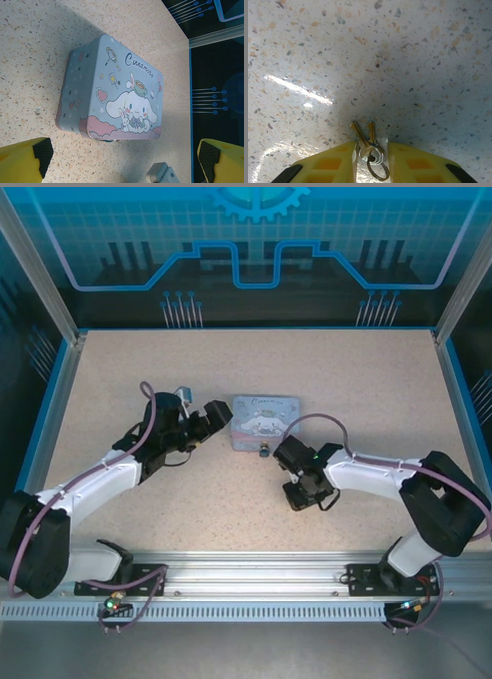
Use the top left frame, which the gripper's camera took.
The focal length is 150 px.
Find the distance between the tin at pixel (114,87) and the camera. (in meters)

0.191

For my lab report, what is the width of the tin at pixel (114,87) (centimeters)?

12.8

